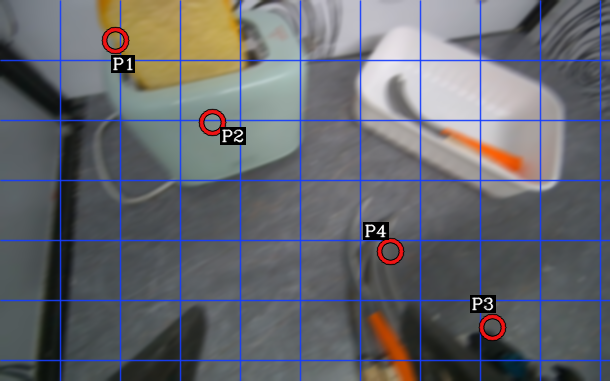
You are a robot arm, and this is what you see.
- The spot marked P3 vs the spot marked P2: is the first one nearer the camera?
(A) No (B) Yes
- (A) No
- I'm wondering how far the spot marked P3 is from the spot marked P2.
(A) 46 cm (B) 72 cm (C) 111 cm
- (A) 46 cm
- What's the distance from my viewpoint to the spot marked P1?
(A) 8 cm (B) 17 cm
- (B) 17 cm
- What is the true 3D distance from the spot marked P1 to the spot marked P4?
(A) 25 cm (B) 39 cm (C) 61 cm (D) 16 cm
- (B) 39 cm
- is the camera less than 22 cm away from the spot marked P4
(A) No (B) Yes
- (A) No
